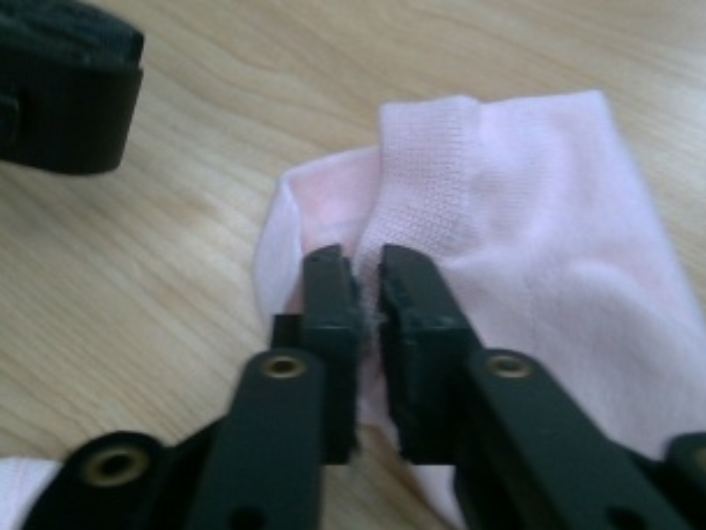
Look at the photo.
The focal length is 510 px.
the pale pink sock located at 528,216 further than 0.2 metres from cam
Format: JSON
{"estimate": false}
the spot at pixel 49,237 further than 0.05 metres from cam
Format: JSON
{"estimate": true}
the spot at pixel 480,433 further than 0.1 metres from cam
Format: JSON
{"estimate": false}
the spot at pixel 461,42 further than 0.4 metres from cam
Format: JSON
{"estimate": false}
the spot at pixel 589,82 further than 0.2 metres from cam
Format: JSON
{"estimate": false}
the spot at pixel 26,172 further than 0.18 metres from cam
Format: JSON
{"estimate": false}
